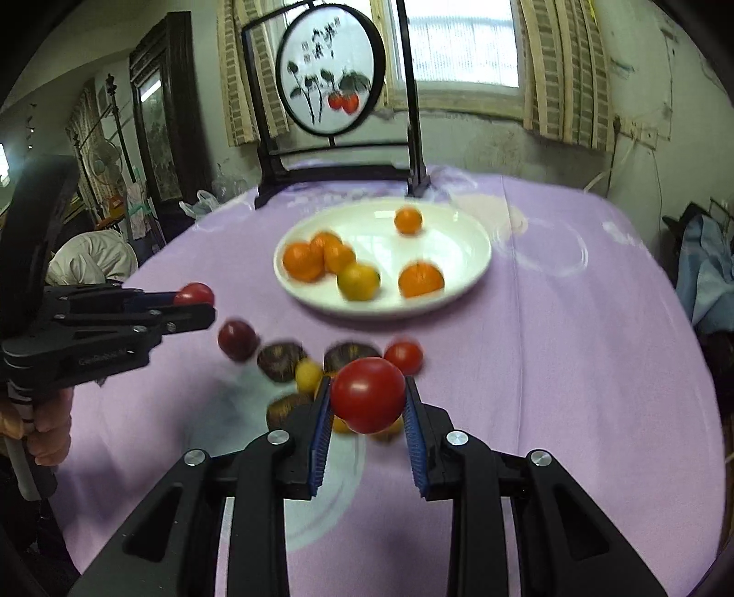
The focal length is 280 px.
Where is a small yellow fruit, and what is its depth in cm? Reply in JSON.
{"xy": [358, 280], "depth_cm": 26.0}
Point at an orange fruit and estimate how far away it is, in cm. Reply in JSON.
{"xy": [419, 278], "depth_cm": 25.1}
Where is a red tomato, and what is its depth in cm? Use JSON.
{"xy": [368, 388], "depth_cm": 9.9}
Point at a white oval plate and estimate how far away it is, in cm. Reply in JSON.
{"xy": [452, 241], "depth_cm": 34.7}
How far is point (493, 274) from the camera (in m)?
0.296
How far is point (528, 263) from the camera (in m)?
0.298
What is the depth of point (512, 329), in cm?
23.8
